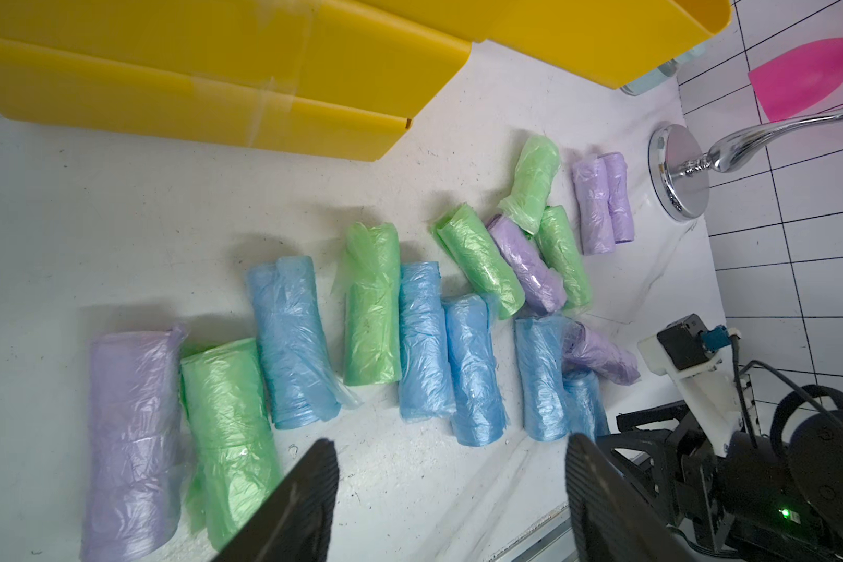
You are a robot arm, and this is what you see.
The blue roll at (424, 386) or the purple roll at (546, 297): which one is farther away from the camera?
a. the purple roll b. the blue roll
a. the purple roll
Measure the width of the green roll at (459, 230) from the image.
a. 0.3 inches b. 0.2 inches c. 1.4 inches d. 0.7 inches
c. 1.4 inches
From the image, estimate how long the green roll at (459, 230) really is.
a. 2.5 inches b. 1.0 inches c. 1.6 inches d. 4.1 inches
d. 4.1 inches
